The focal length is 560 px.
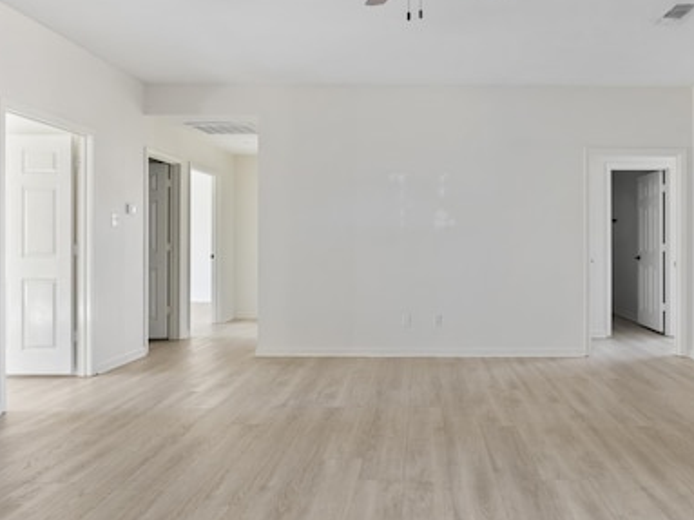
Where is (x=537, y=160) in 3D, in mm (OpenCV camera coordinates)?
(1985, -1038, 5545)

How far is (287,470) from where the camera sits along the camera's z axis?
9.94ft

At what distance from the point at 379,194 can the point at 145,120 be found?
101 inches

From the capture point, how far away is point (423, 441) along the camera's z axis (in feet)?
11.0

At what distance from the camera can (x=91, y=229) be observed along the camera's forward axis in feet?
17.3

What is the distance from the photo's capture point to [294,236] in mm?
5918

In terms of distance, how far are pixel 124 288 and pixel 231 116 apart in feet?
6.62

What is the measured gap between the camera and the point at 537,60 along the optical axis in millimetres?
4689

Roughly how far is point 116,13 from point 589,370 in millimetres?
4814

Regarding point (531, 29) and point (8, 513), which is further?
point (531, 29)

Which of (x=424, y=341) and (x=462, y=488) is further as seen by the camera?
(x=424, y=341)

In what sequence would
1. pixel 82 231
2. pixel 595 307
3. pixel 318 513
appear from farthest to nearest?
1. pixel 595 307
2. pixel 82 231
3. pixel 318 513

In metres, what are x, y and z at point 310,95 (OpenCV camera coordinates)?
(-0.35, -1.72, 5.86)

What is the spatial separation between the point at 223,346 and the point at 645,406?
455 centimetres

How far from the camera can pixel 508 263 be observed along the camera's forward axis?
5.62m

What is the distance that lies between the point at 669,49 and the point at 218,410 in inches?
179

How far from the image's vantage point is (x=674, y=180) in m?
5.47

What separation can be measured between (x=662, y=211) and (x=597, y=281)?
49.6 inches

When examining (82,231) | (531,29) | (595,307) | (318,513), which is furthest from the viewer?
(595,307)

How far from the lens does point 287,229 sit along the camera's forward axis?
5.93 m

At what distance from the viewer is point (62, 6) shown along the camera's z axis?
4.12 metres

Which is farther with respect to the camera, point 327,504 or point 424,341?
point 424,341

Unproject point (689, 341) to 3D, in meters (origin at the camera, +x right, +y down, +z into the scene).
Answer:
(3.55, 0.85, 5.36)
